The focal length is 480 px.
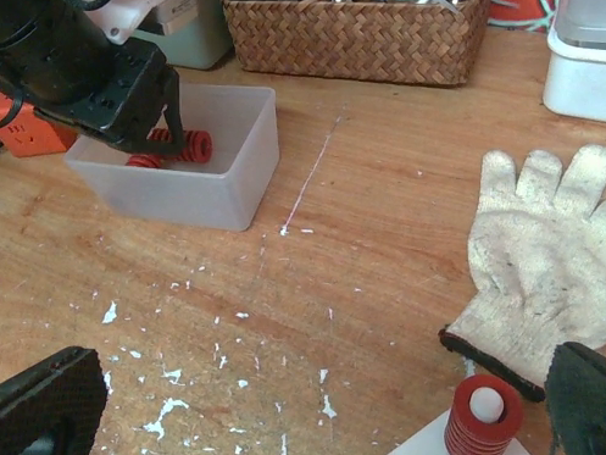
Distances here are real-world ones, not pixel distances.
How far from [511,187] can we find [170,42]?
40.2 cm

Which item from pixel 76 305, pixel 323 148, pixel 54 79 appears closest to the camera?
pixel 54 79

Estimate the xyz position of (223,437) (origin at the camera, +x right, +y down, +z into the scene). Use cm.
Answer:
(-4.7, 12.4, 28.7)

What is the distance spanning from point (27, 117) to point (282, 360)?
1.142 ft

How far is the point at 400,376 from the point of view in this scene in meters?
0.295

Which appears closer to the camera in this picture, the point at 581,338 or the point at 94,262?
the point at 581,338

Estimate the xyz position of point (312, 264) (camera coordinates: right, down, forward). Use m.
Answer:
(0.008, 0.027, 0.359)

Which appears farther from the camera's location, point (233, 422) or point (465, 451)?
point (233, 422)

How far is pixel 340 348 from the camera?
31.3 cm

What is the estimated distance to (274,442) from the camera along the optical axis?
0.923ft

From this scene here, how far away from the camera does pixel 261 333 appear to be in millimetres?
328

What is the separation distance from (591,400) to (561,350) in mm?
13

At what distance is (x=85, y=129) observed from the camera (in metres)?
0.309

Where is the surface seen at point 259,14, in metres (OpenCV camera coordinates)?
(-0.045, -0.219, 0.476)

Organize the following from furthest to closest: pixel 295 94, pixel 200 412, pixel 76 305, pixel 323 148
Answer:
pixel 295 94 → pixel 323 148 → pixel 76 305 → pixel 200 412

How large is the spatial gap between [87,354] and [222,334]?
0.798 ft

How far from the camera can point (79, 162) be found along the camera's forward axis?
0.362 meters

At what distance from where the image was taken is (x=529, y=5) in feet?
1.761

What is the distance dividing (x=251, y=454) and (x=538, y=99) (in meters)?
0.397

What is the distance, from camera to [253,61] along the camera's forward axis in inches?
20.67

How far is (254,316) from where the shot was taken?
337 mm

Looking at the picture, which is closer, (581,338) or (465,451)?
(465,451)

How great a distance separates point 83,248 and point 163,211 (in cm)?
7.7
